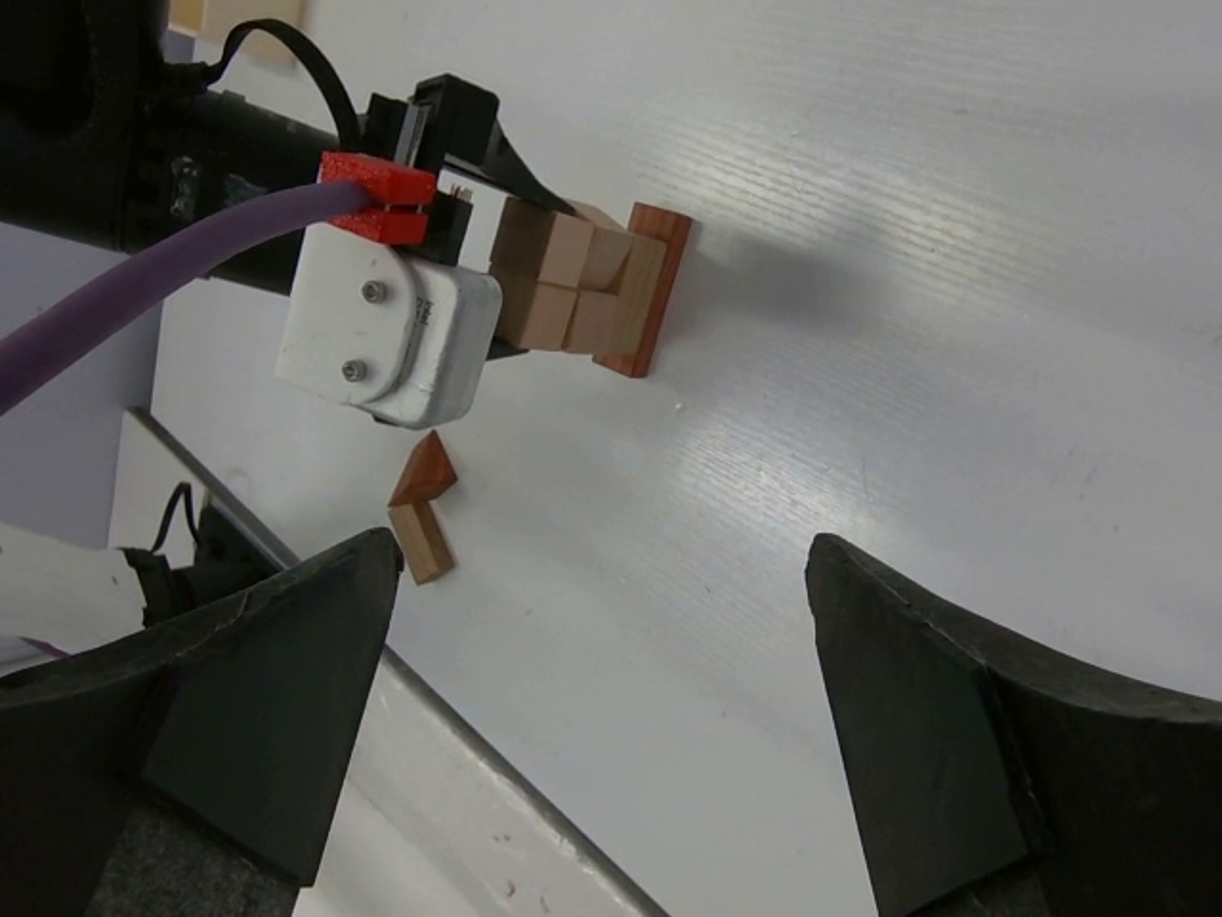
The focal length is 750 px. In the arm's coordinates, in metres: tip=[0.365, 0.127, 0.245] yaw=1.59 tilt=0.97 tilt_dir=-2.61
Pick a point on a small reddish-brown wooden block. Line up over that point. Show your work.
Small reddish-brown wooden block: pixel (426, 478)
Spot straight below the gripper: (924, 463)
Error right in the picture ≈ -0.315 m
Error up in the picture ≈ -0.024 m
Picture right, in the arm's axes = (cos(yaw), sin(yaw)) = (cos(1.59), sin(1.59)) = (-0.019, 1.000)
Picture up, in the arm's axes = (-sin(yaw), cos(yaw)) = (-1.000, -0.019)
Move = error right × picture right + error up × picture up = -0.315 × (-0.019, 1.000) + (-0.024) × (-1.000, -0.019) = (0.030, -0.315) m
Goal = tip + move = (0.365, 0.127) + (0.030, -0.315) = (0.395, -0.188) m
Distance to move = √(0.030² + (-0.315)²) = 0.316 m
Lined up to begin with (within 0.02 m)? 0.316 ≥ 0.02, so no
